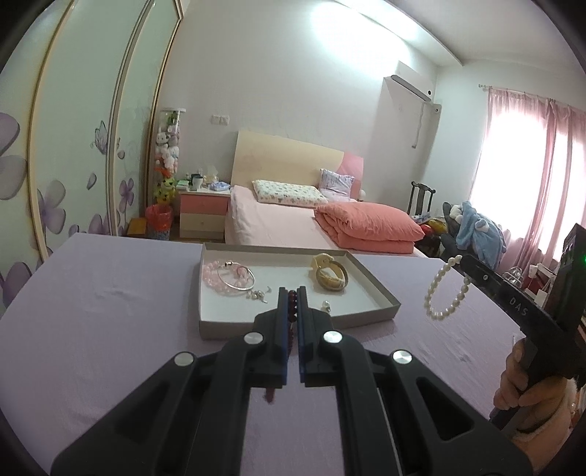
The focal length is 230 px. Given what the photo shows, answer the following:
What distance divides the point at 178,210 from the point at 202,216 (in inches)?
11.27

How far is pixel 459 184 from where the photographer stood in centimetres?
223.5

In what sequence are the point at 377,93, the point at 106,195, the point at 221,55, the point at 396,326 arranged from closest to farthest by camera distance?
the point at 396,326, the point at 106,195, the point at 221,55, the point at 377,93

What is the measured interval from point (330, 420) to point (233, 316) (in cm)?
19.4

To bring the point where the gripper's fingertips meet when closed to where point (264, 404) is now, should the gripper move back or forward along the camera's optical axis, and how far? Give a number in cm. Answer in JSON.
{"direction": "forward", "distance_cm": 6.0}

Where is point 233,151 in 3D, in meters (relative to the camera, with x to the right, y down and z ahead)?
(-0.583, -0.874, 2.072)

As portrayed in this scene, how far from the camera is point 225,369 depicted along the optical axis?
0.186 feet

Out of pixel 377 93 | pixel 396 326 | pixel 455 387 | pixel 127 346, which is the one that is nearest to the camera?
pixel 127 346

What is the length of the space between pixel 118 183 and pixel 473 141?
369.3cm

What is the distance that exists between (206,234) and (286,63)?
1926 mm

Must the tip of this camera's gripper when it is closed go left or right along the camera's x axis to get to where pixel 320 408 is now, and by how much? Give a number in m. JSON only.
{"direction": "right", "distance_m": 0.032}

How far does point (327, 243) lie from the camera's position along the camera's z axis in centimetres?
142.2

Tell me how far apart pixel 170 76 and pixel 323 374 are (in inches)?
97.52

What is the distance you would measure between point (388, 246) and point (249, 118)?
1.74 metres

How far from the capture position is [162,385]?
0.05 m

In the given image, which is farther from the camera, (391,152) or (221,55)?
(391,152)

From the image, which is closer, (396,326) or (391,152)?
(396,326)

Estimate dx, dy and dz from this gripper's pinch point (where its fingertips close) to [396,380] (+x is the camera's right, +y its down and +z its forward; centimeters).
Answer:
(3.3, 0.9, -7.6)

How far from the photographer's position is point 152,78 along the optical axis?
1304 millimetres

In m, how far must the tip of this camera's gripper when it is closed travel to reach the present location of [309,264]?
0.36

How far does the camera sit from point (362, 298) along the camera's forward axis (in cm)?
40.8

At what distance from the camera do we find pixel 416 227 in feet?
4.86

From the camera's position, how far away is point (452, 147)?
2.29 m

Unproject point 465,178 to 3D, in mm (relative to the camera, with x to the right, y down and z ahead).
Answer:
(2187, -761, 2138)

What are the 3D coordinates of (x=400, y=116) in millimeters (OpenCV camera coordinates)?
(1444, -1633, 2424)

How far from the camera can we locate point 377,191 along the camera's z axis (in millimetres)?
2792

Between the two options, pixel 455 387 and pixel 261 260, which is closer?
pixel 455 387
